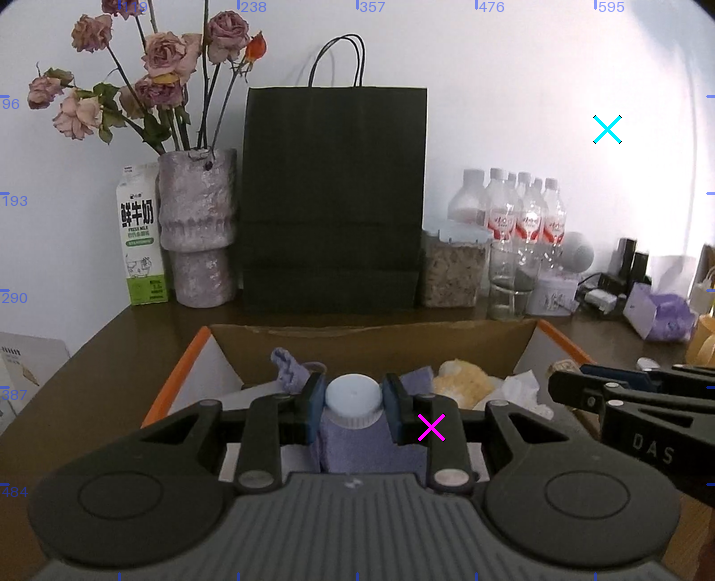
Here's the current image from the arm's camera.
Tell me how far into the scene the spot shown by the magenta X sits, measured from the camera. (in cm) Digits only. 8.0
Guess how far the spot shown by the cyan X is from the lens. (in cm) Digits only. 50.2
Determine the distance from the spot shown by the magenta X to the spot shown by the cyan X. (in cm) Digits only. 78.8
